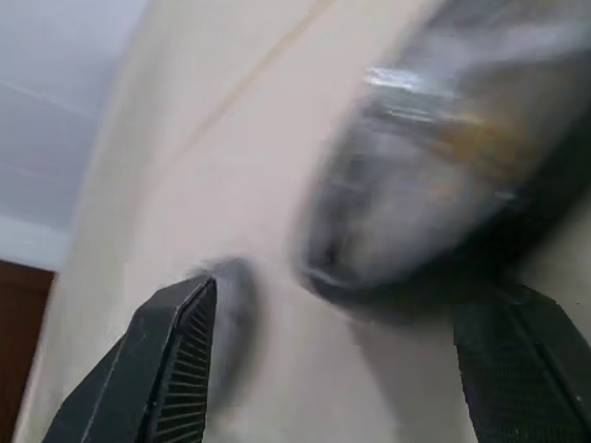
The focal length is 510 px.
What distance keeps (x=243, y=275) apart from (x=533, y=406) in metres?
0.130

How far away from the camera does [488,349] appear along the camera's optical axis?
0.081 m

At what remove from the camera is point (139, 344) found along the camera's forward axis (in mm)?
71

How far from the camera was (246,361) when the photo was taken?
16.6cm

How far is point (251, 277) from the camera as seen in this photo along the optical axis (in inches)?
7.15

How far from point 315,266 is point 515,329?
6.1cm

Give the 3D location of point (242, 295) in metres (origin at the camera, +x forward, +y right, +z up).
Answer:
(0.182, -0.019, -0.027)

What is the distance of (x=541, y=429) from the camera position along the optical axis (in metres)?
0.066

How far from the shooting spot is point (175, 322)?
74 millimetres

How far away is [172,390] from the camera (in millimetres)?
67

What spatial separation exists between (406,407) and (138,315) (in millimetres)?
59

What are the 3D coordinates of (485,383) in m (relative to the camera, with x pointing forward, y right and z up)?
(0.081, 0.031, -0.026)

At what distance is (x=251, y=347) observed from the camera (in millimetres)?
166

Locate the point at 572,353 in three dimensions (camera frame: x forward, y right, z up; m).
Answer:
(0.068, 0.038, -0.018)

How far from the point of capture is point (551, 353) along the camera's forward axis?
0.224ft

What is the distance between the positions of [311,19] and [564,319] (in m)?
0.187

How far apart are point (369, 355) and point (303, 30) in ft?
0.527
